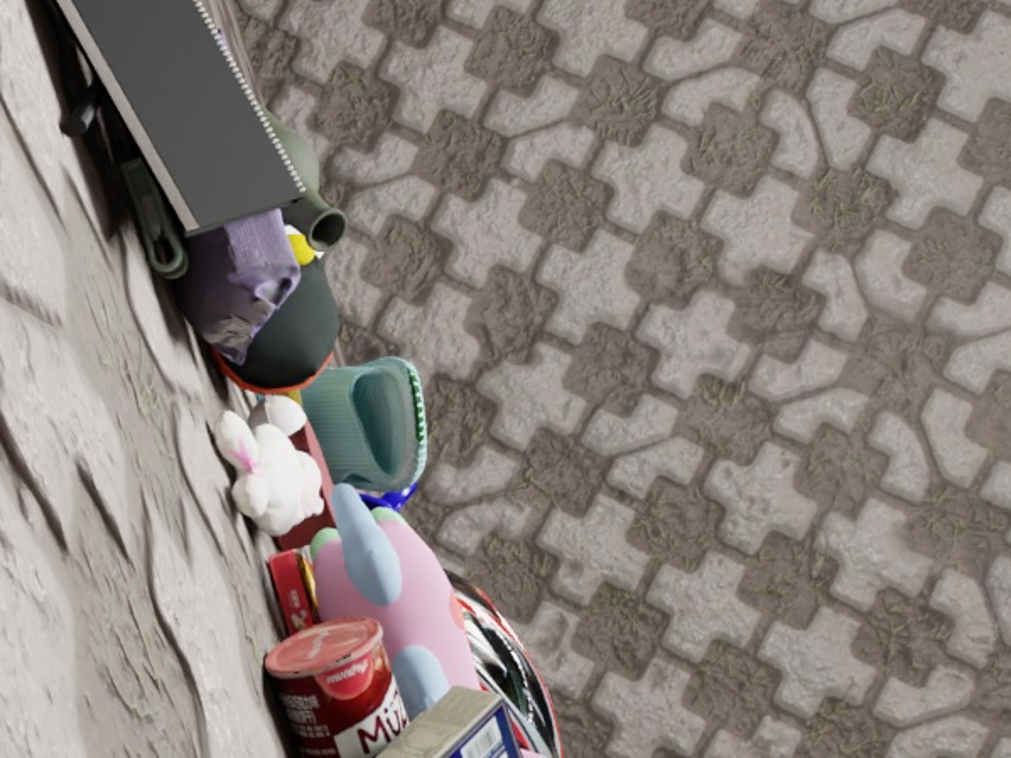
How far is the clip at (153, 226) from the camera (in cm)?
96.6
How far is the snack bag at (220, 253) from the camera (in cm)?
99.7
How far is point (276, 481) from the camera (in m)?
1.004
